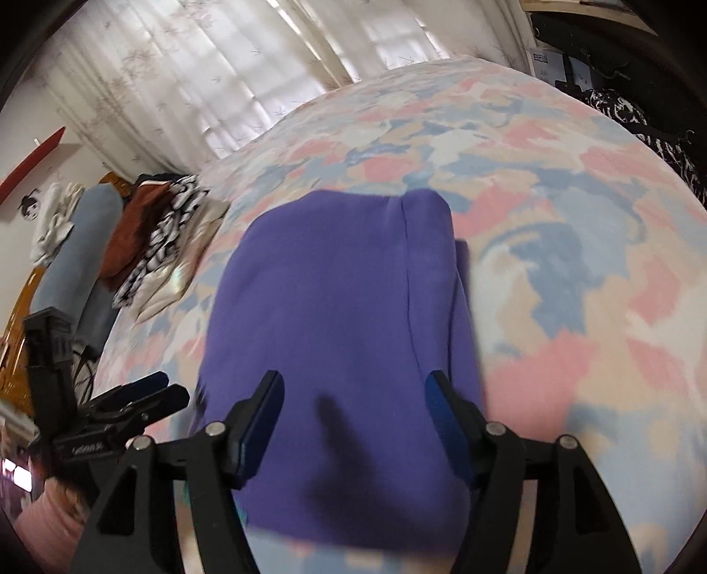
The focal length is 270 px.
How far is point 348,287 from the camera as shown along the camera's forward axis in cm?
18.6

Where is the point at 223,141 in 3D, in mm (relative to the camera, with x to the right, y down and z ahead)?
(-717, -880, 1151)

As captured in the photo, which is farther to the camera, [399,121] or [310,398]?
[399,121]

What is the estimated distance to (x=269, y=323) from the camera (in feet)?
0.584

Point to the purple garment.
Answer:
(336, 309)

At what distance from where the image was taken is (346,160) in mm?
445

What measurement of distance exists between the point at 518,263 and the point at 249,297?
0.744 feet

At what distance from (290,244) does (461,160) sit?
26.5 cm

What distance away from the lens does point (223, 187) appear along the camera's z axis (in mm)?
721

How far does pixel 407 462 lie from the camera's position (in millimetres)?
119

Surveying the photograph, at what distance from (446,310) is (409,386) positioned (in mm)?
56

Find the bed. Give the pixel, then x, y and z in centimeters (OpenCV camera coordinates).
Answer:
(575, 199), at (23.3, -10.9, 19.9)

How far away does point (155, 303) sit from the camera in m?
0.488

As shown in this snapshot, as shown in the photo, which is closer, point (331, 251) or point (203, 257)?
point (331, 251)

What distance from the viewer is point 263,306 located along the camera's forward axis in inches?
7.43

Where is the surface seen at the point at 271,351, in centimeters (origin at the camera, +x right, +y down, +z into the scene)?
(-5.3, 3.1, 16.5)

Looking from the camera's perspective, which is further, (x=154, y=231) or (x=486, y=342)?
(x=154, y=231)

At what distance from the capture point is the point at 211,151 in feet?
3.934

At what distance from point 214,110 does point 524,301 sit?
1.518m
